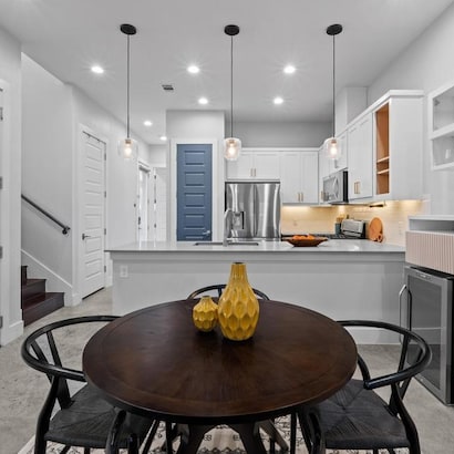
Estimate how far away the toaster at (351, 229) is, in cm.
477.1
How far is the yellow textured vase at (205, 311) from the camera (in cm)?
136.5
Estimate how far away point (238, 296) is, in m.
1.263
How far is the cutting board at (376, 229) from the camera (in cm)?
421.5
